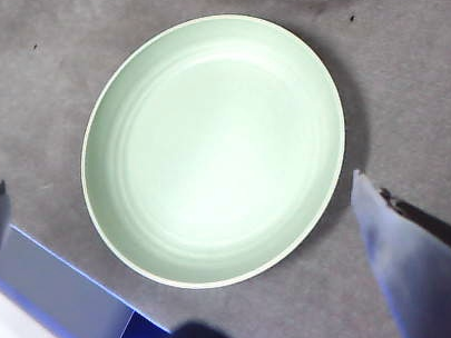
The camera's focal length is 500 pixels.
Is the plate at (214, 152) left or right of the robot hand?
right
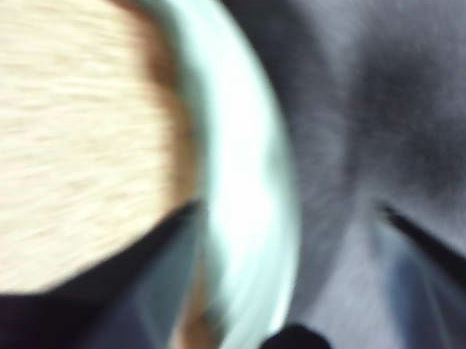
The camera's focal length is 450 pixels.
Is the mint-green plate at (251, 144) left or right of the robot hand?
left
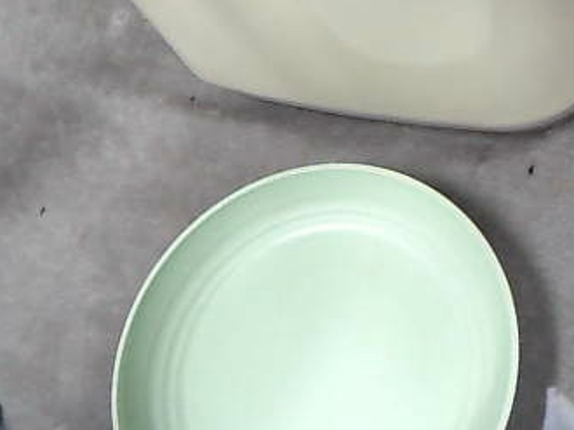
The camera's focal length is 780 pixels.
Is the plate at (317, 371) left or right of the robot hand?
right
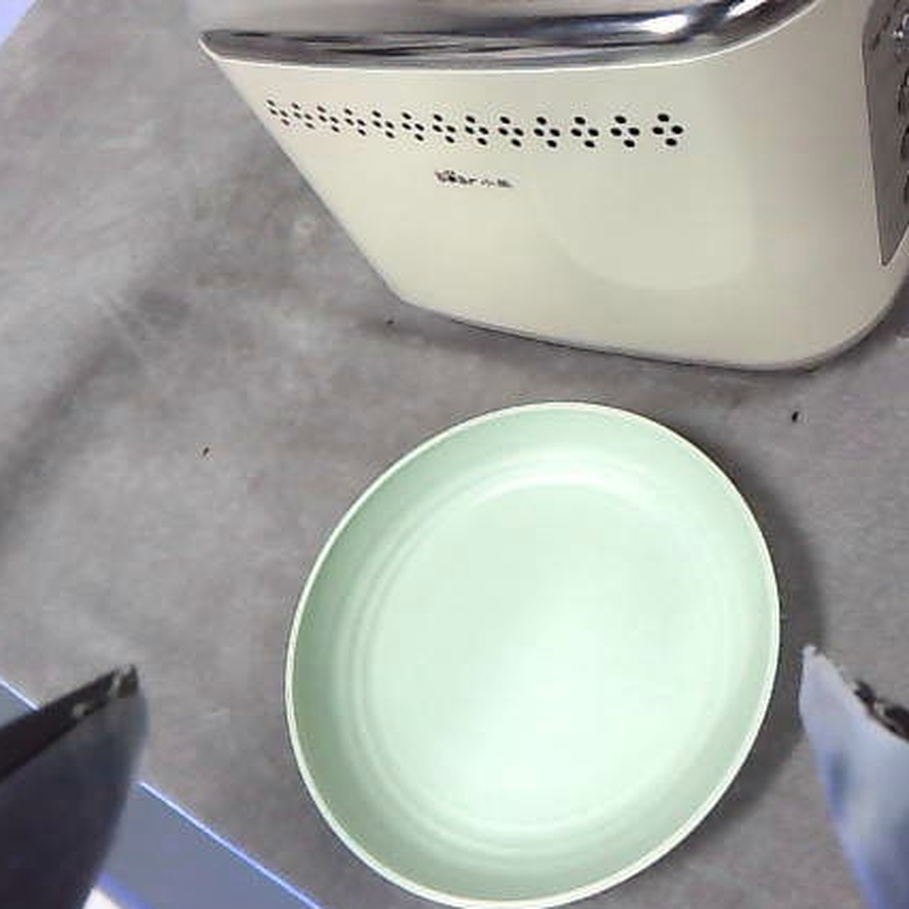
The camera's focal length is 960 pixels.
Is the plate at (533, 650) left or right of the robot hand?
right
